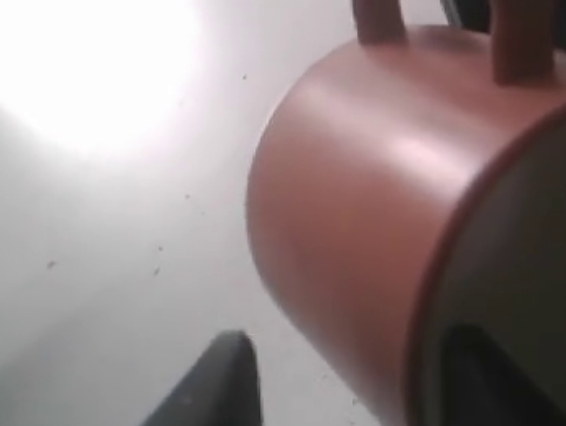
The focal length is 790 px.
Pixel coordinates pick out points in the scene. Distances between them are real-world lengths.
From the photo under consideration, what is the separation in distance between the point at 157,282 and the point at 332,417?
149mm

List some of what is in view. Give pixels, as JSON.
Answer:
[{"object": "mug", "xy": [364, 200]}]

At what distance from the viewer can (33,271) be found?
0.533m

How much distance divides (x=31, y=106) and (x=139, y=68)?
0.312 feet

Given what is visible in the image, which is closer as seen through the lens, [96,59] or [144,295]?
[144,295]

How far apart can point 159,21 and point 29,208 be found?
0.194 meters

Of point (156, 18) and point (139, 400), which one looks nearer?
point (139, 400)

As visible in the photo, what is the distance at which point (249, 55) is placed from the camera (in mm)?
593

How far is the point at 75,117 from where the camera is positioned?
24.46 inches

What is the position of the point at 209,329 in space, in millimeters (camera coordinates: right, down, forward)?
(-41, 65, 453)

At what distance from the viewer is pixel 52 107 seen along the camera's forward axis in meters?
0.641

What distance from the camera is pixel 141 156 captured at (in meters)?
0.565

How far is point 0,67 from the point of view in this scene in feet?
2.313

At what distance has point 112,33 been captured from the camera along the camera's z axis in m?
0.678

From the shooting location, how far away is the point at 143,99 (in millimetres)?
606

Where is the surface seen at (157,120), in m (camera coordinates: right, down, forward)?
(-0.091, -0.067, 0.584)
